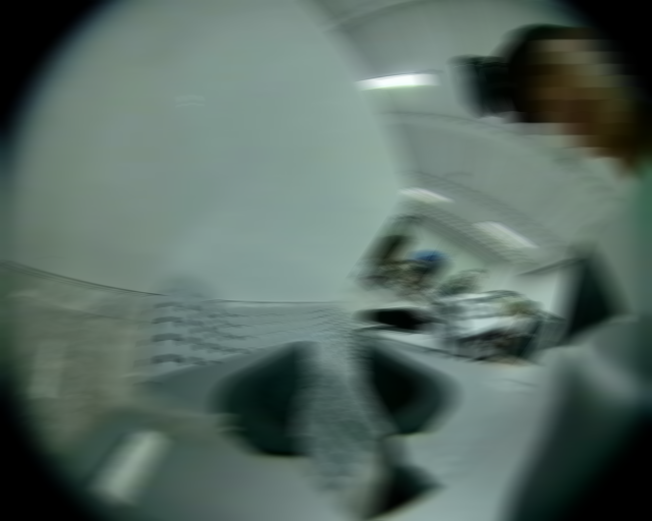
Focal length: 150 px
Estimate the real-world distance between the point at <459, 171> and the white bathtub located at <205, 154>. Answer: ~4.061 m
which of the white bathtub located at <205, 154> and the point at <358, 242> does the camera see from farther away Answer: The farther one is the point at <358, 242>.
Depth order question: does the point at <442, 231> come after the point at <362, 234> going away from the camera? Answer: yes
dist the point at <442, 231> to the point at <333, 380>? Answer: roughly 5.974 m
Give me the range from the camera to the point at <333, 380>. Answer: Maybe 0.282 m.
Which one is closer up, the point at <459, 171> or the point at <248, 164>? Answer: It's the point at <248, 164>.
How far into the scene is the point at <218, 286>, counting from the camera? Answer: Looks like 0.277 m.
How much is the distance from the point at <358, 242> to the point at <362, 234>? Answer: About 0.032 m.
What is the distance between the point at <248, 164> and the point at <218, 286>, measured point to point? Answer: Straight line: 0.240 m.
